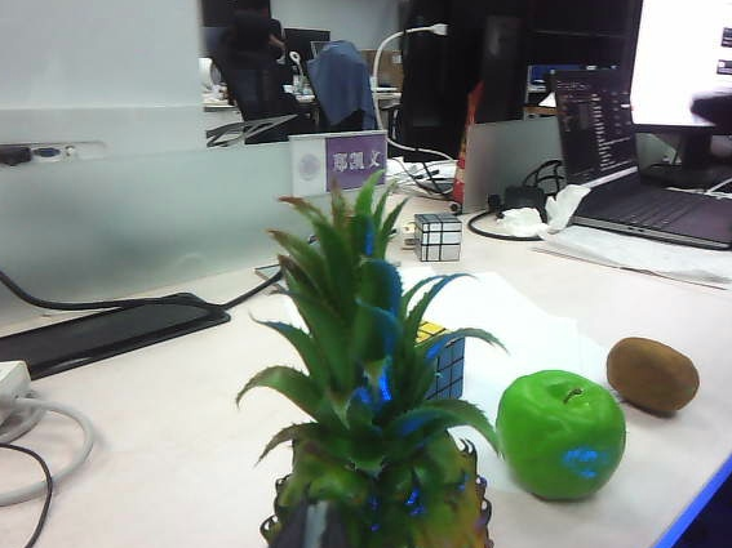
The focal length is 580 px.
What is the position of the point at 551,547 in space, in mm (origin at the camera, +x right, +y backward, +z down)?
(108, -341, 159)

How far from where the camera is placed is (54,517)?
362mm

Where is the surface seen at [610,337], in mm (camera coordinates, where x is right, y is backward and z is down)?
(252, -604, 65)

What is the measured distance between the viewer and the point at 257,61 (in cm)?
243.2

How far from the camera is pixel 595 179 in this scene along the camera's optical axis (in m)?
1.05

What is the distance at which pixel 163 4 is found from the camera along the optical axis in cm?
77.4

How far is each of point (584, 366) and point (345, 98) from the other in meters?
3.23

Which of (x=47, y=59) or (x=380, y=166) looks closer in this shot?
(x=47, y=59)

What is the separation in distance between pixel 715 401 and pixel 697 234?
0.48 meters

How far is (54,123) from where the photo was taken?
744 millimetres

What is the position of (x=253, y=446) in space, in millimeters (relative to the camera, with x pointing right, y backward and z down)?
(-82, -428, 126)

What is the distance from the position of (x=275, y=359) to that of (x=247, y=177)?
0.31 metres

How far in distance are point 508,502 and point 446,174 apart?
93.8 centimetres

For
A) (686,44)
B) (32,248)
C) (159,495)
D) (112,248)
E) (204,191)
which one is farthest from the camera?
(686,44)

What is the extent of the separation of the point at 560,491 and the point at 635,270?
52.1cm

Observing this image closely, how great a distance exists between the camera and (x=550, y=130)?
120.3 cm

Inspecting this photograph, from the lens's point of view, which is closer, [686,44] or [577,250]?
[577,250]

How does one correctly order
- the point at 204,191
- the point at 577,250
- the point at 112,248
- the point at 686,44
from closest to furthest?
1. the point at 112,248
2. the point at 204,191
3. the point at 577,250
4. the point at 686,44

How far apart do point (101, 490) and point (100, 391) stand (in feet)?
0.44

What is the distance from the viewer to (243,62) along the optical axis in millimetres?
2374

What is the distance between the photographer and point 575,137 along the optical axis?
3.283 feet

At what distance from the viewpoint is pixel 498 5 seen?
45.09 inches

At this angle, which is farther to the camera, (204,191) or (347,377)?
(204,191)
